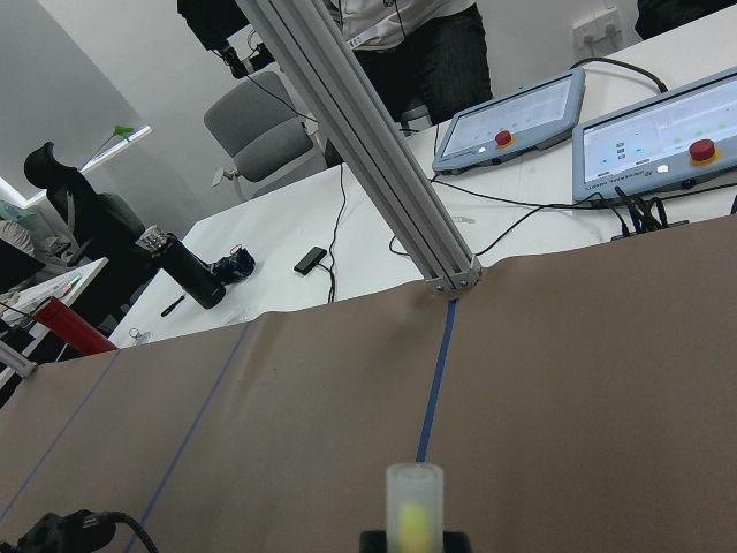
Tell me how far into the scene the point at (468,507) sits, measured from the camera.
18.2 inches, roughly.
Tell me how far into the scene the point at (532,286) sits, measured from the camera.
23.8 inches, roughly.
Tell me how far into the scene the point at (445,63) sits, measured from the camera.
55.0 inches, roughly.
